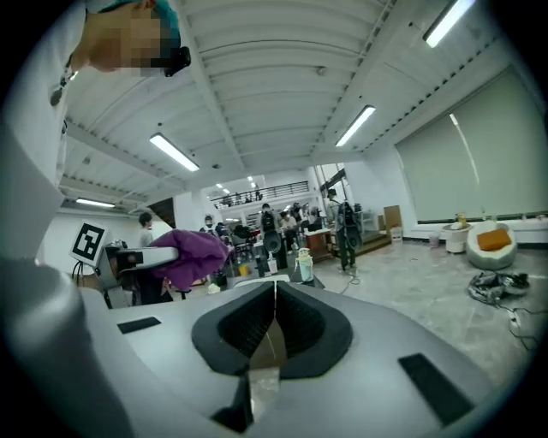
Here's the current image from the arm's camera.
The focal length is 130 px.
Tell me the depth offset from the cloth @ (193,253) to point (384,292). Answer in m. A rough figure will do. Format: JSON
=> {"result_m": 1.0}
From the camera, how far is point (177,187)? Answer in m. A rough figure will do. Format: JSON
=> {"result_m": 3.0}
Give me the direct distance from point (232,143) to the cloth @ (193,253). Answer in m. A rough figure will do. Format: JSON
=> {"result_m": 2.4}
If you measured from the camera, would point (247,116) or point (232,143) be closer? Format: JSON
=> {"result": "point (247,116)"}
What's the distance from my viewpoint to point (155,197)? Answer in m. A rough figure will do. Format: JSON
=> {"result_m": 3.3}
